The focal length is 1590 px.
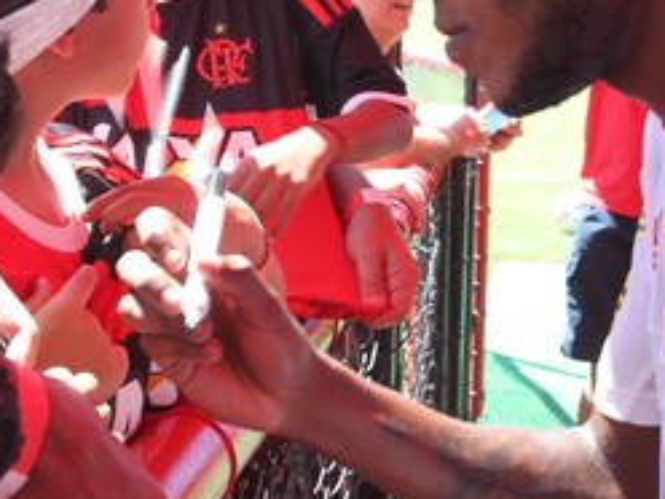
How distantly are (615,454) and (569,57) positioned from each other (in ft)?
1.88

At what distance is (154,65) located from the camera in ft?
11.9

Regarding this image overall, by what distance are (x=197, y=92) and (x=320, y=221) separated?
1.69 ft

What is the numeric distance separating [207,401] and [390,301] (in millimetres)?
1269

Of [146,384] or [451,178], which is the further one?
[451,178]

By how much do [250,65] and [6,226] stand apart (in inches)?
55.2

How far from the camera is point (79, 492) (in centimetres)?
143

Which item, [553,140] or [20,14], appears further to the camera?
[553,140]

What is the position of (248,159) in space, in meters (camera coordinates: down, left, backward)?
(-0.17, 0.16, -2.96)

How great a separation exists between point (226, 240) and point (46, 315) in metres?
0.28

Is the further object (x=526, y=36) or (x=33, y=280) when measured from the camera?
(x=33, y=280)

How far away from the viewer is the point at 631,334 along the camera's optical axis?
200cm

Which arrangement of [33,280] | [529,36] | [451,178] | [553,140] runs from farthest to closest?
[553,140], [451,178], [33,280], [529,36]

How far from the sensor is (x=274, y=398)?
2074 mm

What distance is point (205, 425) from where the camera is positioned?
5.90ft

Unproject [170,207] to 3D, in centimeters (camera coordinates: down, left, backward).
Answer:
(-6, 24, -238)

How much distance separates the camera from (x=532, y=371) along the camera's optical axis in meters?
8.69

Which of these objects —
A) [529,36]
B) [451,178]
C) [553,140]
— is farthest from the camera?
[553,140]

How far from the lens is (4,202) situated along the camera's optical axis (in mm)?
2392

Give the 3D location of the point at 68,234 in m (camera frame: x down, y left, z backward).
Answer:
(-0.02, 0.40, -2.43)

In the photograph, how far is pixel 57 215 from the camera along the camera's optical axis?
2.45 m

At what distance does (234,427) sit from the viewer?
1.93 m

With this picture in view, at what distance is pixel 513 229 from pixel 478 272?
7030 mm
